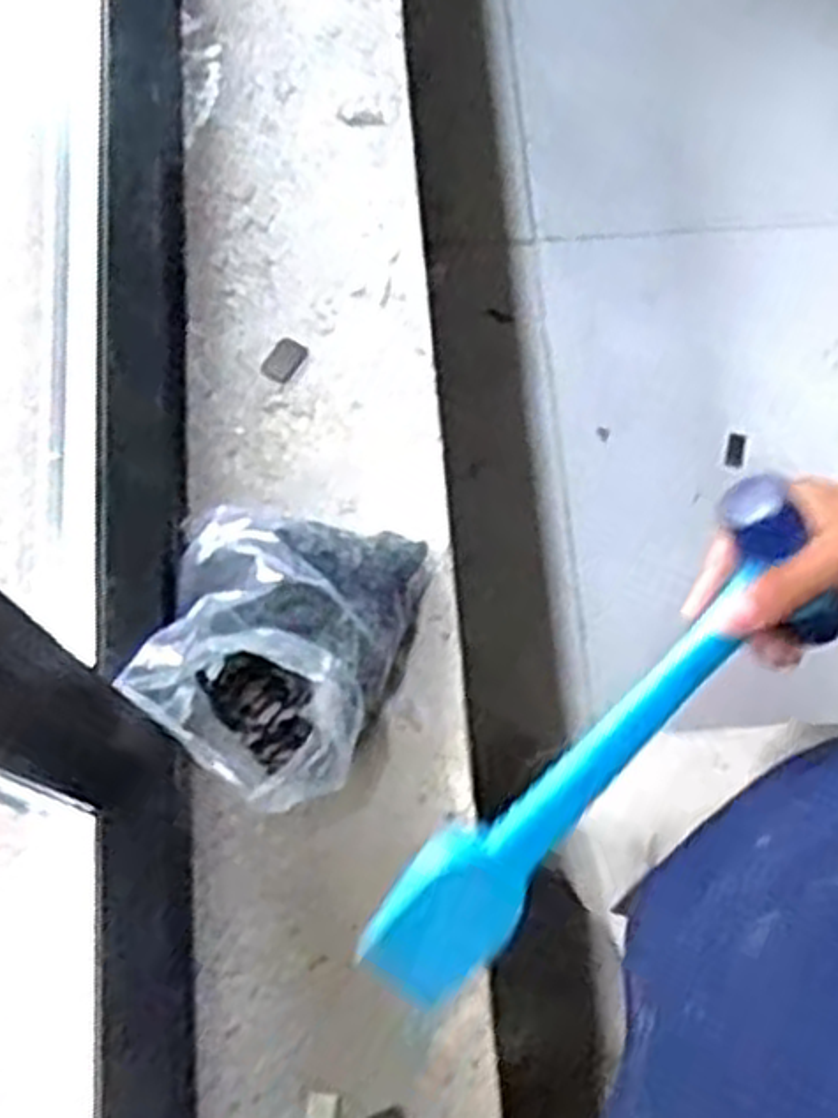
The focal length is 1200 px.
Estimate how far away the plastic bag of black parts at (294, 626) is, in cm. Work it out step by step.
Opposite edges: (389, 530), (255, 809)
Physical size ≈ 20.3 cm
Size in the image = √((389 - 255)² + (809 - 530)²) = 310 px
Depth = focal length × physical size / size in the image = 1200 × 20.3 / 310 = 78.6 cm
